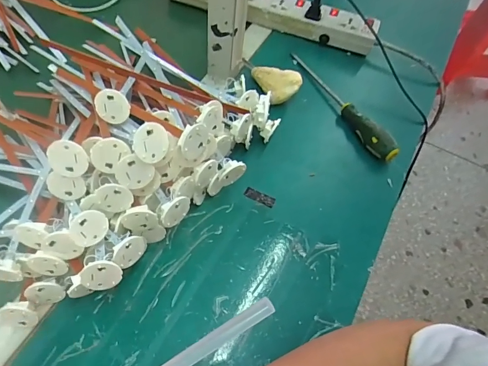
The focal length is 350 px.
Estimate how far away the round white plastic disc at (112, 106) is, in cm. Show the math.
Edges: (94, 106), (130, 106)
Physical span across the line of sight ~ 4.1 cm
Span in the image = 130 - 94 = 36 px
Distance from the camera = focal length * physical span / span in the image = 350 * 4.1 / 36 = 39.9 cm
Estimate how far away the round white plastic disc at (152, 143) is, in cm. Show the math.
Edges: (150, 122), (150, 164)
Physical span across the line of sight ~ 4.1 cm
Span in the image = 164 - 122 = 42 px
Distance from the camera = focal length * physical span / span in the image = 350 * 4.1 / 42 = 34.2 cm
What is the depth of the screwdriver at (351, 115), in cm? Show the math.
Edges: (290, 53), (394, 158)
Physical span across the line of sight ~ 22.9 cm
Span in the image = sqrt((394 - 290)**2 + (158 - 53)**2) = 148 px
Distance from the camera = focal length * physical span / span in the image = 350 * 22.9 / 148 = 54.2 cm
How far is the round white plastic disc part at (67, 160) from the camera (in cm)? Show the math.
Edges: (46, 157), (88, 157)
Physical span across the line of sight ~ 4.2 cm
Span in the image = 88 - 46 = 42 px
Distance from the camera = focal length * physical span / span in the image = 350 * 4.2 / 42 = 35.0 cm
